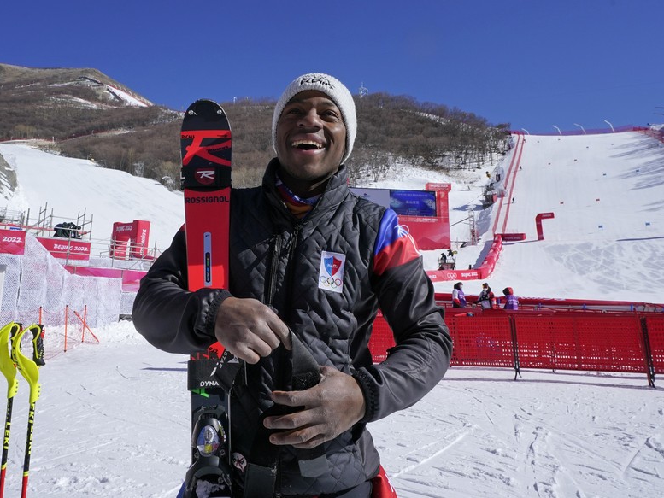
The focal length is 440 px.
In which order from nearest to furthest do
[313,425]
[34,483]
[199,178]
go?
1. [313,425]
2. [199,178]
3. [34,483]

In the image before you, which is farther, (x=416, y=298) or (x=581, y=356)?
(x=581, y=356)

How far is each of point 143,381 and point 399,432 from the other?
15.5 ft

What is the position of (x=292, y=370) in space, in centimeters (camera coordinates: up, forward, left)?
(-27, 98, 9)

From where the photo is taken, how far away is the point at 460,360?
9.65m

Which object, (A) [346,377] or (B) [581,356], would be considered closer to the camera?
(A) [346,377]

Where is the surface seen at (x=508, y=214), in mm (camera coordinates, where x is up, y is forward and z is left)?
(2588, 33180, -13321)

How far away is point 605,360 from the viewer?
8345 millimetres

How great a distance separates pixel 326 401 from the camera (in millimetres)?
922

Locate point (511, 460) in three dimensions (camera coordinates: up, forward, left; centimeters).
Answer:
(-201, 417, -171)

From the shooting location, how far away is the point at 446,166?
6401 cm

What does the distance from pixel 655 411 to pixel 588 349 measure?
112 inches

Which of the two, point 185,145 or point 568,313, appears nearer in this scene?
point 185,145

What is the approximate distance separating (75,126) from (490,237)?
68.5 meters

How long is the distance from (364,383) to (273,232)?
1.90 ft

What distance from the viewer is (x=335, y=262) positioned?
1.34m

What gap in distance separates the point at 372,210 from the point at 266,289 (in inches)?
17.4

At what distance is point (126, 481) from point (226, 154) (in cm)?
324

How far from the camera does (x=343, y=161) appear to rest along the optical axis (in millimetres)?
1546

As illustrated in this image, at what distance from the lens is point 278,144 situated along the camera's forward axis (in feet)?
4.90

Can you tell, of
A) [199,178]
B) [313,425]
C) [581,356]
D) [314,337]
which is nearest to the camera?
[313,425]

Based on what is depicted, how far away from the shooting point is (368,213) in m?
1.46

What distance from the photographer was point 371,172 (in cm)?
5698
